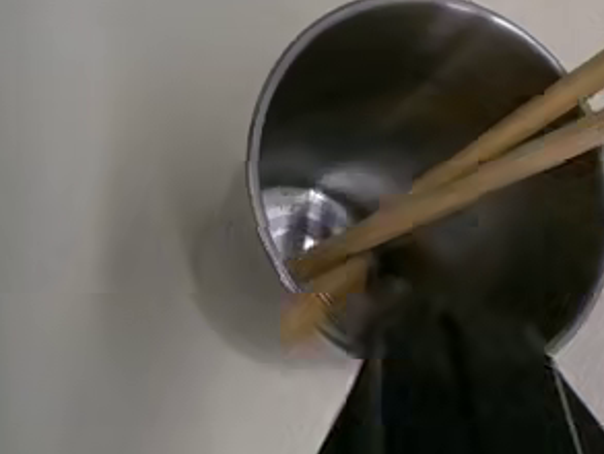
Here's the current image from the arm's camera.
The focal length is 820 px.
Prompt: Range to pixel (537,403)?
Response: around 2.7 in

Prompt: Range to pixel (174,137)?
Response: around 8.2 in

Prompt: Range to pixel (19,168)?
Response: around 7.7 in

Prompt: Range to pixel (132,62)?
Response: around 8.3 in

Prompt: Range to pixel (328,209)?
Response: around 7.0 in

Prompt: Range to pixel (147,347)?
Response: around 7.7 in

